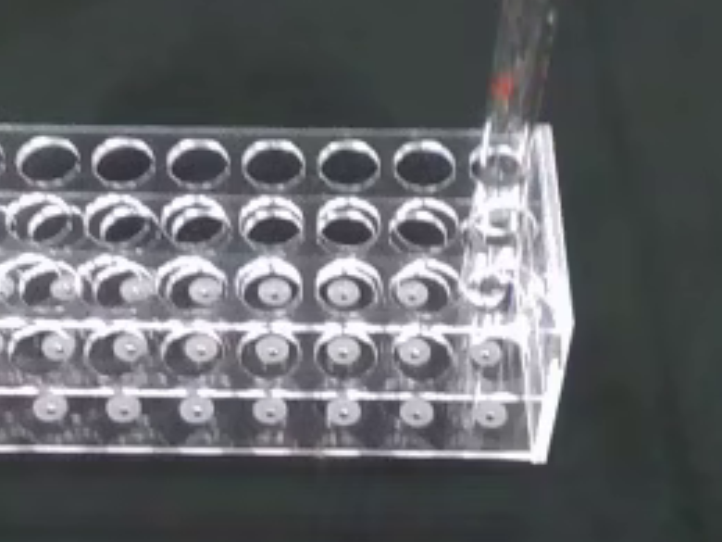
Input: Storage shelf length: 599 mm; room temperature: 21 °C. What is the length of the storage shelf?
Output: The storage shelf is 599 mm long.
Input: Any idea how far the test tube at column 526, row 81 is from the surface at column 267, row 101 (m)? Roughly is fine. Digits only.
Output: 0.16
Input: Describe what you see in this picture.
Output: A clear plastic rack with rows of round holes sits on a dark surface, with a glass tube standing in its right end.
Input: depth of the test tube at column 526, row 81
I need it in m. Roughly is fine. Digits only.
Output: 0.51
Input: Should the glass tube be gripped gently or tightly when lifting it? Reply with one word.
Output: Gently
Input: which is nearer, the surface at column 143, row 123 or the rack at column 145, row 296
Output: rack at column 145, row 296
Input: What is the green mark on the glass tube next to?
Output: The mark is red, not green.
